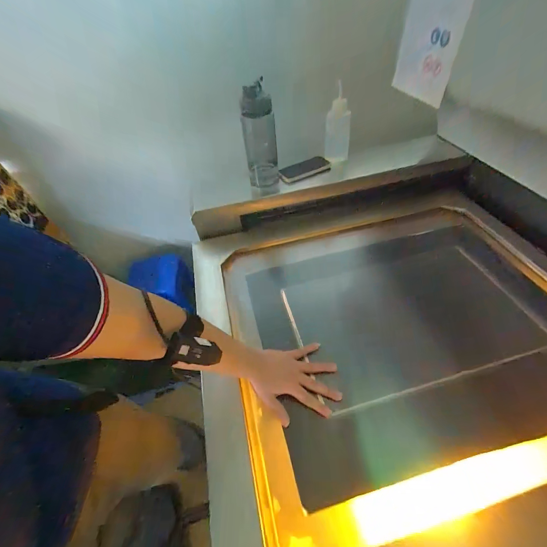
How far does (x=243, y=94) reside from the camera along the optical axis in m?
0.625

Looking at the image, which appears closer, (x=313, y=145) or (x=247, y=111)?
(x=247, y=111)

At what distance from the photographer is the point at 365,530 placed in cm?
39.3

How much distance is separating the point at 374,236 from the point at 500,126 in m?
0.653

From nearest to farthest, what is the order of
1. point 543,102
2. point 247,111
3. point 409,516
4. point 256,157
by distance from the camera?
point 409,516 < point 247,111 < point 256,157 < point 543,102

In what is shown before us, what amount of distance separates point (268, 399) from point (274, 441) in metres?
0.069

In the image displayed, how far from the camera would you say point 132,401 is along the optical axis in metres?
0.628

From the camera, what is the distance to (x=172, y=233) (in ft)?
3.010

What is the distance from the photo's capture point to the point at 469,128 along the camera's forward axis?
97.0 cm

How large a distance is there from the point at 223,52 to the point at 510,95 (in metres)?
0.966

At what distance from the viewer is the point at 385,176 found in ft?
2.734

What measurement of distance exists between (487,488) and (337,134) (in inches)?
34.21

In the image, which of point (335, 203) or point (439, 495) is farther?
point (335, 203)

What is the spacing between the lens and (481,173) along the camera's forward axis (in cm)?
78.0

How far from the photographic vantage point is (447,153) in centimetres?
105.5

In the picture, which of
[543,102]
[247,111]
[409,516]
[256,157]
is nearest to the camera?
[409,516]

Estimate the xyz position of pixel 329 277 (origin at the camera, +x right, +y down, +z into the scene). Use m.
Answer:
(0.151, 0.010, 0.727)

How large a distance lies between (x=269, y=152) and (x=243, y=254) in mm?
308

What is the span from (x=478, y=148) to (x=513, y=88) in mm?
199

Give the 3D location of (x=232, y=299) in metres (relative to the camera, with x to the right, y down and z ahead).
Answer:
(-0.107, 0.067, 0.703)

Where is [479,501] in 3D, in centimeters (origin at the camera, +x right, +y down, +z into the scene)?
(30.7, 33.9, 40.3)

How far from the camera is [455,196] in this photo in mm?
815

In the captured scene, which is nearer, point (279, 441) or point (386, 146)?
point (279, 441)
